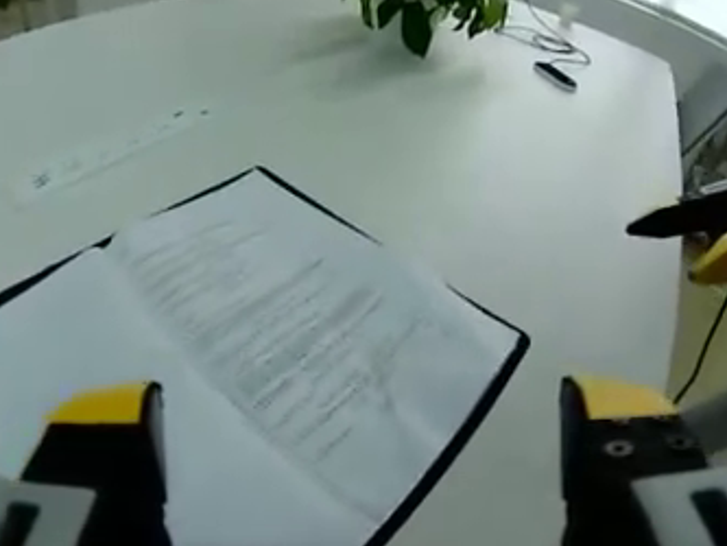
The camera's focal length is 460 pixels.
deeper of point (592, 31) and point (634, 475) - point (592, 31)
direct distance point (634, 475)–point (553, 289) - 37.1cm
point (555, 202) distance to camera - 51.9cm
